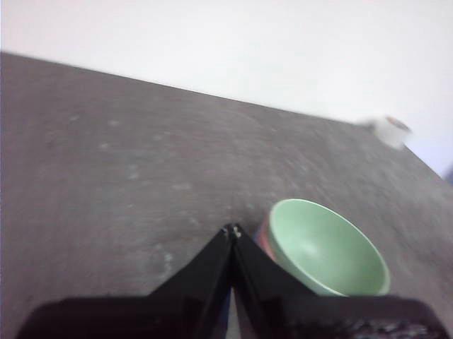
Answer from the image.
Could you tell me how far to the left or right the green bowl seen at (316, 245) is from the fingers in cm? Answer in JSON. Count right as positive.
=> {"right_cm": 12.0}
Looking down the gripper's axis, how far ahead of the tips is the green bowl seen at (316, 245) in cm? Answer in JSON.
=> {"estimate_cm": 27.5}
